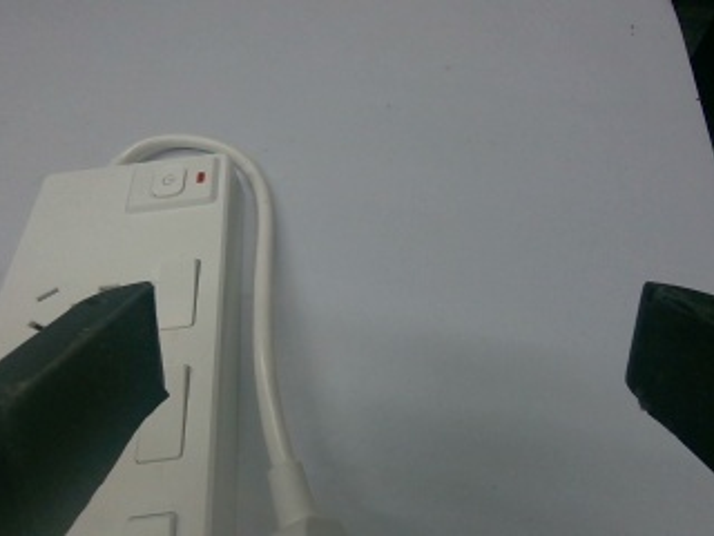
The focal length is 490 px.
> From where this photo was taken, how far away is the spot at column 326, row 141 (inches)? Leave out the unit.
10.2
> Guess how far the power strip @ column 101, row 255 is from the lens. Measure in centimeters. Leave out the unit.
18.8
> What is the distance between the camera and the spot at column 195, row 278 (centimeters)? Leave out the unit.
18.0
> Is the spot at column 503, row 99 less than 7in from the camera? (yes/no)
No.
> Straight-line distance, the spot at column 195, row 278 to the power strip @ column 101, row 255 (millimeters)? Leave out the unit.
42
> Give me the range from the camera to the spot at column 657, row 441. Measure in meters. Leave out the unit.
0.164
